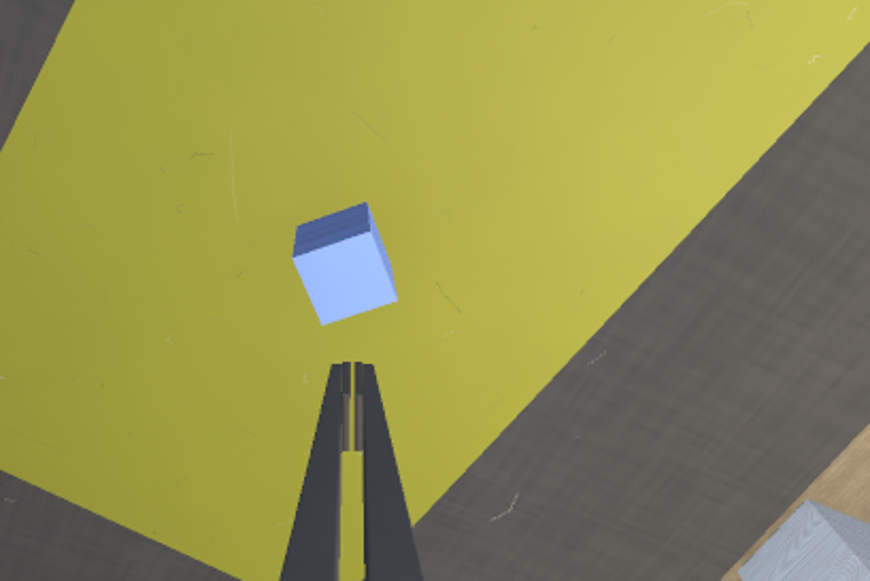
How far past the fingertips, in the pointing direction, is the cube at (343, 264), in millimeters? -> about 73 mm
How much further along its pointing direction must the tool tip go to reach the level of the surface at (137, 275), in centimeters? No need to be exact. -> about 10 cm
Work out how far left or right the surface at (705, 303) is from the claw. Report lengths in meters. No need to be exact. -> right: 0.15 m
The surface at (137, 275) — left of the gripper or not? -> yep
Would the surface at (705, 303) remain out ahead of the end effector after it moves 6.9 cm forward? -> yep
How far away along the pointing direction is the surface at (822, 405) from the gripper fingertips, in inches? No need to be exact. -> about 4 in
